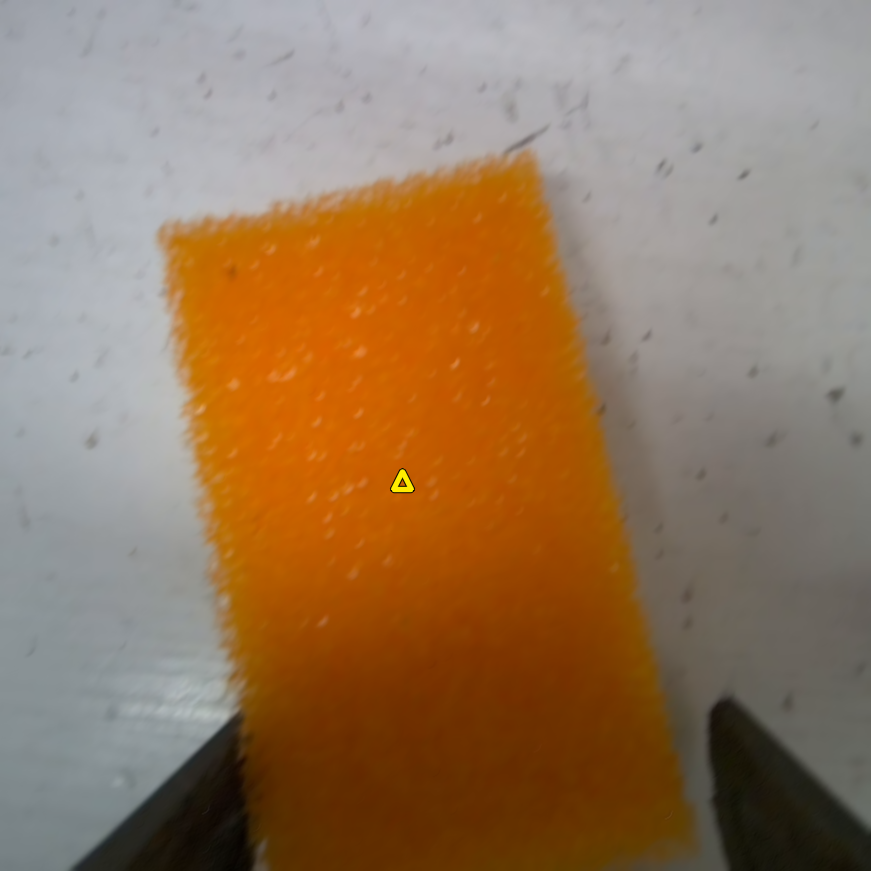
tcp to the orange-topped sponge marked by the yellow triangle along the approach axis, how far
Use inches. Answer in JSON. {"result_in": 0.5}
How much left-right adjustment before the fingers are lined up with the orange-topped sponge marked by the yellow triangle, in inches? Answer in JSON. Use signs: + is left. {"left_in": 0.6}
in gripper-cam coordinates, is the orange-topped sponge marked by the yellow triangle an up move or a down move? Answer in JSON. {"result": "up"}
